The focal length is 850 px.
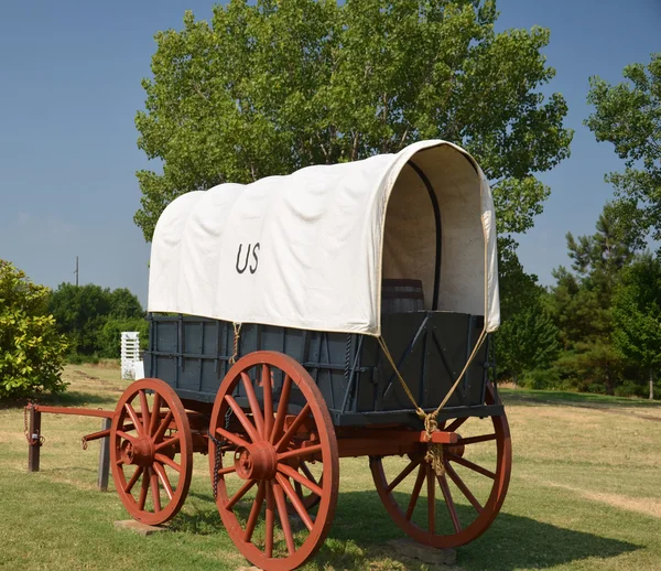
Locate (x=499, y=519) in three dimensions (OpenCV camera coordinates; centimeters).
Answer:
(185, 256, 925)

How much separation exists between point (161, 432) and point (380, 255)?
3.17m

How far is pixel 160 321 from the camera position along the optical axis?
860 cm

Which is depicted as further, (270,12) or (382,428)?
(270,12)

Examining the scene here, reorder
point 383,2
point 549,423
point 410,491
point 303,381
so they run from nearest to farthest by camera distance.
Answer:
point 303,381 → point 410,491 → point 549,423 → point 383,2

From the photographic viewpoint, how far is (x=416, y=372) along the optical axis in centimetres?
666

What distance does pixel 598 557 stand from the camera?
303 inches

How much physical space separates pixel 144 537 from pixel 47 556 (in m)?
0.96

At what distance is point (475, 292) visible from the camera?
745 cm

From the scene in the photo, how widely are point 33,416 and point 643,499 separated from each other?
806 centimetres

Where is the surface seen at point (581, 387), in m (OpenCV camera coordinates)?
(14.74, 5.99, 49.75)

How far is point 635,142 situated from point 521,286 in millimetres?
7779

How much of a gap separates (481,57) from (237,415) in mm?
20414

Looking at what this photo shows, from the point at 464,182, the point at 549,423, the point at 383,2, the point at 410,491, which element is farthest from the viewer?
the point at 383,2

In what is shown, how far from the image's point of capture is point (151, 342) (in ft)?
28.5

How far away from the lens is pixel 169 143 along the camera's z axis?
25.3 meters

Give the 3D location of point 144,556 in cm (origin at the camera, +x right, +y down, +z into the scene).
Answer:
(-153, 223, 698)

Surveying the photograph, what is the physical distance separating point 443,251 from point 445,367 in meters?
1.28

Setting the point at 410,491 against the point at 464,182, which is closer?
the point at 464,182

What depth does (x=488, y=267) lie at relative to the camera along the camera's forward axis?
7254mm

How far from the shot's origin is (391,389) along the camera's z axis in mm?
6473

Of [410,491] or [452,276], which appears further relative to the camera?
[410,491]

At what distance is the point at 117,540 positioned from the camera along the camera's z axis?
740 cm
